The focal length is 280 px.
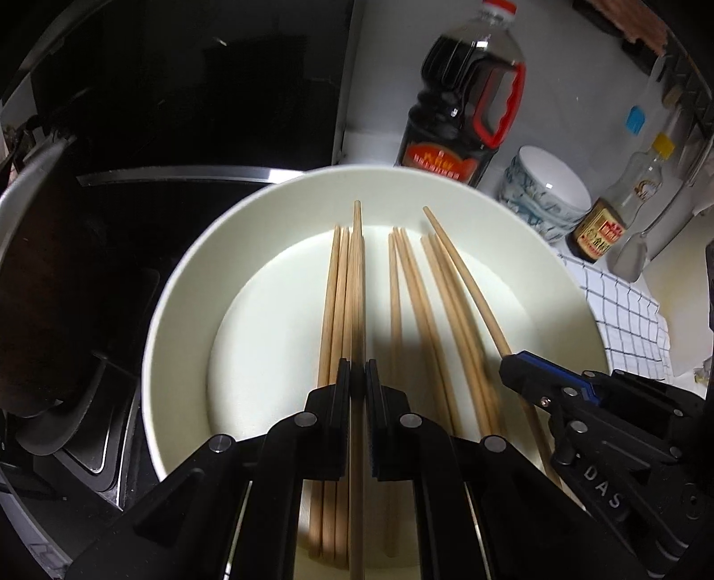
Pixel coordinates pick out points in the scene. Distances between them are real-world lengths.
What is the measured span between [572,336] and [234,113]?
387mm

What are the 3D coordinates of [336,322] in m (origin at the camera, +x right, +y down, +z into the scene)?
(-0.013, 0.015, 0.178)

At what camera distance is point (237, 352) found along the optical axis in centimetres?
16.3

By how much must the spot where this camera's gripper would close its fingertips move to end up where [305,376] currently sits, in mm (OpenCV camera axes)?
(-32, 13, 33)

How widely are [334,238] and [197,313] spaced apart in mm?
120

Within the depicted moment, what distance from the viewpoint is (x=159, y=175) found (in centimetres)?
28.0

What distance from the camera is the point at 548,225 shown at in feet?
0.83

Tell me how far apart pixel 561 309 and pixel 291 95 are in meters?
0.32

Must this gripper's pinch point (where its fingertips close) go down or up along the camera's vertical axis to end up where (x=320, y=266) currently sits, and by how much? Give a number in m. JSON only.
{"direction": "up", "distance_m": 0.059}

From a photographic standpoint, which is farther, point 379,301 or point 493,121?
point 493,121

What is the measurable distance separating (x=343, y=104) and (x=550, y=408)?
0.31m

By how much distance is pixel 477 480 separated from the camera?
6.1 centimetres

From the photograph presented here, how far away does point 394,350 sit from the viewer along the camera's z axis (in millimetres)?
179

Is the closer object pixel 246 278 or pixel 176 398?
pixel 176 398

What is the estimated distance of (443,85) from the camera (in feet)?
0.58

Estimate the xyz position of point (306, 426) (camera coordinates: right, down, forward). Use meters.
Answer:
(-0.015, 0.037, 0.074)

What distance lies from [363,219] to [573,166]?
35.4 centimetres

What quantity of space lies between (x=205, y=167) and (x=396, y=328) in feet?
1.00

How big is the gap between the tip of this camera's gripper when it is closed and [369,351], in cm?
4.8

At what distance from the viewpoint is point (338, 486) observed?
0.406 feet

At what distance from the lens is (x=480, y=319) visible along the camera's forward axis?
0.20 m

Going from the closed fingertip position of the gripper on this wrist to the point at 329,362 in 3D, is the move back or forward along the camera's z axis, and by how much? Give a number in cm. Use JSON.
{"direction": "forward", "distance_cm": 3.4}

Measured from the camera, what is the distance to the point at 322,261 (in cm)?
20.8

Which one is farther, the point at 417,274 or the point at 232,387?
the point at 417,274

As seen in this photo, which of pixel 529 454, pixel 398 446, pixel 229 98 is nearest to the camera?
pixel 398 446

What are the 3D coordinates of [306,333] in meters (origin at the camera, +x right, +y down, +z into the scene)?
(-0.033, 0.023, 0.178)

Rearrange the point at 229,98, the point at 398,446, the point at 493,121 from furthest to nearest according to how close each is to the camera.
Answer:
the point at 493,121 > the point at 229,98 > the point at 398,446
